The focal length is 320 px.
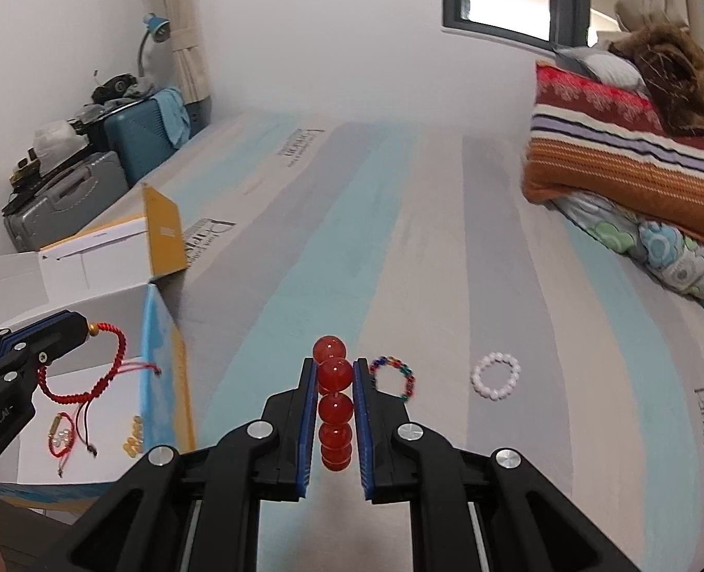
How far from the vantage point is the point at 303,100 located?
110.3 cm

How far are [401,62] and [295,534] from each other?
4.202ft

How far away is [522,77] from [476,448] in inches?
46.40

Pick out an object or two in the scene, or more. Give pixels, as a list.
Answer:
- white bead bracelet (496, 375)
- red cord bracelet (91, 372)

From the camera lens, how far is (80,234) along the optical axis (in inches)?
17.80

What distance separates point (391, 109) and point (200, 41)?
34.71 inches

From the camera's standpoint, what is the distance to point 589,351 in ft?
1.300

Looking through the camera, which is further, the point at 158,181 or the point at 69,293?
the point at 158,181

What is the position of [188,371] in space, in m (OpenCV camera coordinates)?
(-0.214, 0.112, 0.371)

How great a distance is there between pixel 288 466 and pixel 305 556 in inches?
10.60

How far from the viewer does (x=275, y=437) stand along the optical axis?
0.232 ft

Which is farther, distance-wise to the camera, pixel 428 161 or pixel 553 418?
pixel 428 161

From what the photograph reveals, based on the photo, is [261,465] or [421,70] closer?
[261,465]

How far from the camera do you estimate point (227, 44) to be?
969mm

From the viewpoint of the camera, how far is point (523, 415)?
1.082 ft

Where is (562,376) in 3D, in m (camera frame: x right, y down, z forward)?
(0.299, 0.125, 0.368)

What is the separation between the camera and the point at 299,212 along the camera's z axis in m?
0.682

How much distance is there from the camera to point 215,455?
6.1cm
